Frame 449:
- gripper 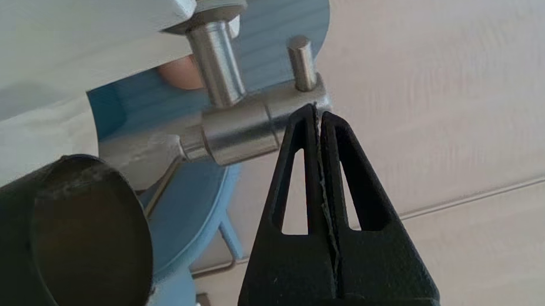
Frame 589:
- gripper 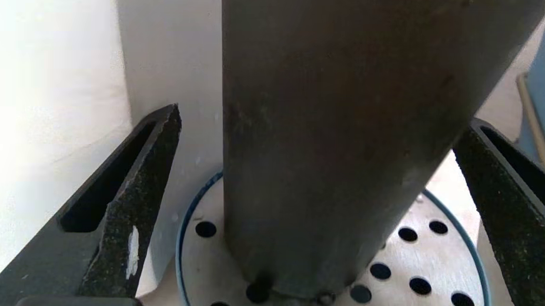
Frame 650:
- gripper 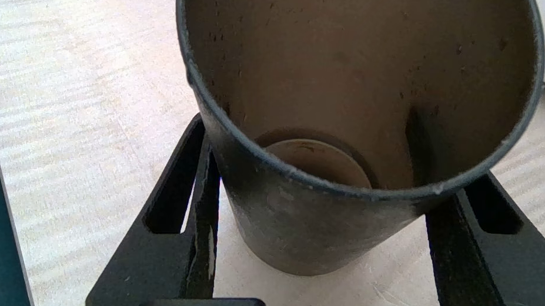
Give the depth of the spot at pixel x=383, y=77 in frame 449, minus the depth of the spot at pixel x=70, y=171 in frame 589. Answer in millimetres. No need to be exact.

971 millimetres.

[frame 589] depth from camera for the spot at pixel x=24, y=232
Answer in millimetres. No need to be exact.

Around 149 millimetres.

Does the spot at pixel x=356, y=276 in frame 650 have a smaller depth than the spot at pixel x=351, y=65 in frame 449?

Yes.

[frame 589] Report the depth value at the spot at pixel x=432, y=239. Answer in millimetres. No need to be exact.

Around 179 millimetres.

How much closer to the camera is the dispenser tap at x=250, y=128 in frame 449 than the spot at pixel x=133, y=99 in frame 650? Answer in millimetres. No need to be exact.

73 millimetres.

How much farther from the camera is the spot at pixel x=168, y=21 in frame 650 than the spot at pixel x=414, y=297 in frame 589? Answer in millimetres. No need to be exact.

123 millimetres.

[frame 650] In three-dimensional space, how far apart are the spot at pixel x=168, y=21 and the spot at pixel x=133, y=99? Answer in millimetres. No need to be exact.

Around 89 millimetres.

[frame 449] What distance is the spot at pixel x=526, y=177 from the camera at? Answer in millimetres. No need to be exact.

Around 1168 millimetres.

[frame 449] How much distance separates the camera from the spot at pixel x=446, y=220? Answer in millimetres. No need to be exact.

Around 1240 millimetres.

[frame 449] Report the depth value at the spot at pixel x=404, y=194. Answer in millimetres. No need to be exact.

Around 1222 millimetres.

